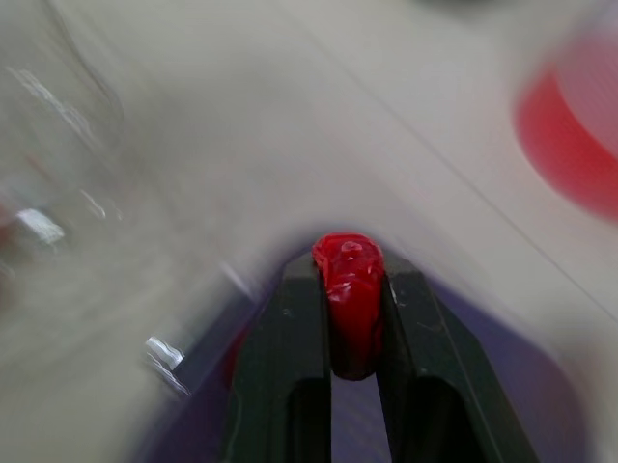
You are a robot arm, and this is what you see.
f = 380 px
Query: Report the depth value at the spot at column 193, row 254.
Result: around 8.8 inches
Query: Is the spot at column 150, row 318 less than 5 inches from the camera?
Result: no
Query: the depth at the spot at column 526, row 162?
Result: around 11.9 inches
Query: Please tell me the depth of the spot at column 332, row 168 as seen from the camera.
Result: around 10.7 inches
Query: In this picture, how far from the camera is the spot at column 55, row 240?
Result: around 8.6 inches
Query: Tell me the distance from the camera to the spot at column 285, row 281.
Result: around 2.9 inches
